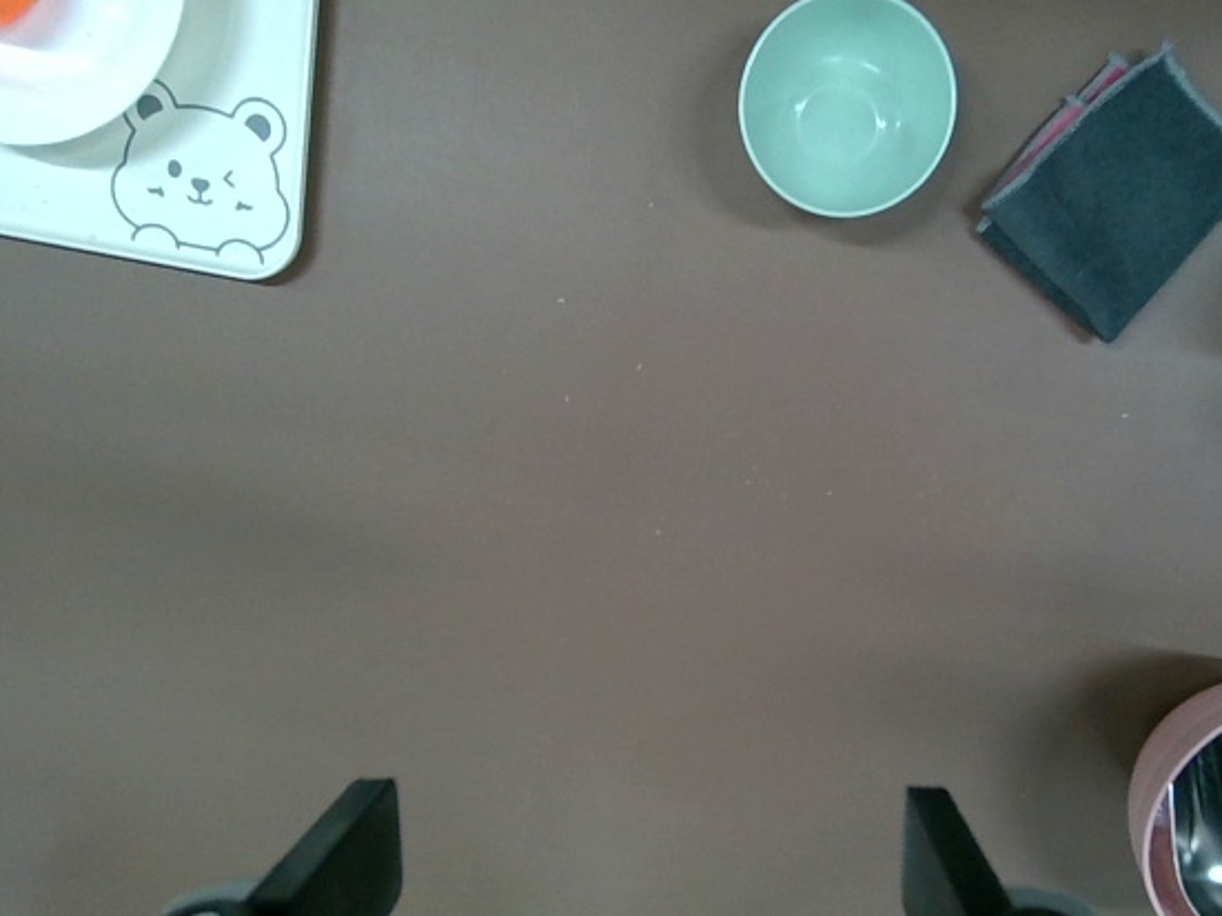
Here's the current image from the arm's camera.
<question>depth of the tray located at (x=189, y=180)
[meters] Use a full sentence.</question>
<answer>The camera sees the tray located at (x=189, y=180) at a depth of 0.542 meters.</answer>
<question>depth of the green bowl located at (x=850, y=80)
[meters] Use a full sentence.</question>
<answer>The camera sees the green bowl located at (x=850, y=80) at a depth of 0.510 meters.</answer>
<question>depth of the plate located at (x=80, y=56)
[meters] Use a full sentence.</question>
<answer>The camera sees the plate located at (x=80, y=56) at a depth of 0.529 meters.</answer>
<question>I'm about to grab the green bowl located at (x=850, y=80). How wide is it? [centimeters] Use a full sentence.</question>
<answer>The breadth of the green bowl located at (x=850, y=80) is about 12.3 centimeters.</answer>
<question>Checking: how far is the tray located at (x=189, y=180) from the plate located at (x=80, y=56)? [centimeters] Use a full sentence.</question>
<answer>Taking depth into account, the tray located at (x=189, y=180) and the plate located at (x=80, y=56) are 9.4 centimeters apart.</answer>
